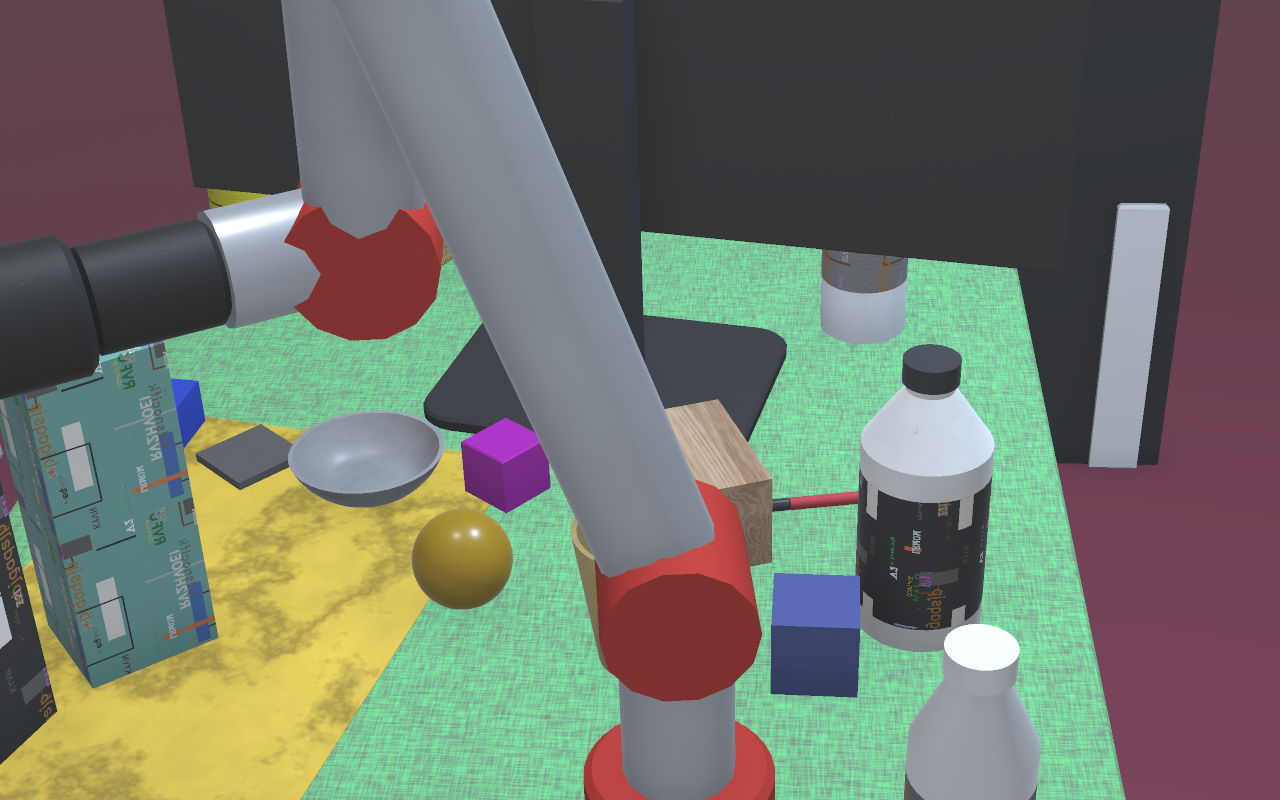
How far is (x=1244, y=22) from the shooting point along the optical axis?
4.09 meters

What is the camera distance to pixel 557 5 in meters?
1.09

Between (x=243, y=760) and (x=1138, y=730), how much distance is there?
1.40m

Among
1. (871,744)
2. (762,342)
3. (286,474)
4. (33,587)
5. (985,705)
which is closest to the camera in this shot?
(985,705)

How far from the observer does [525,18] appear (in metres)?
1.13

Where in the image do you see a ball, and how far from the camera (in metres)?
(462, 559), 1.004 metres

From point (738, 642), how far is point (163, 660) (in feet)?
1.23

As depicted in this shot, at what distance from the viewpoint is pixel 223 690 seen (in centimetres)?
98.3

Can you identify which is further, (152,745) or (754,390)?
(754,390)

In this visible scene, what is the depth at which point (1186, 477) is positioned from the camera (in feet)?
8.29

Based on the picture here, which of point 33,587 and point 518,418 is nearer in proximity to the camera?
point 33,587

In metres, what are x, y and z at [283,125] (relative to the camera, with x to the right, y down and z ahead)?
(-0.236, -0.182, 1.218)

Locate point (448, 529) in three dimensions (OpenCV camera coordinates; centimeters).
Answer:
(-10.5, 7.1, 101.1)

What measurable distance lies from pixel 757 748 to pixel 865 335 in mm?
470

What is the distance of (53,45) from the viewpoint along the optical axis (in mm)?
4184

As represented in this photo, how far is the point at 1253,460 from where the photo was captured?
2.56m

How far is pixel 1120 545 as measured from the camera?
239.5 centimetres

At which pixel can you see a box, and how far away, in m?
(111, 515), 0.949 m

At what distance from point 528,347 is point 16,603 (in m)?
0.36
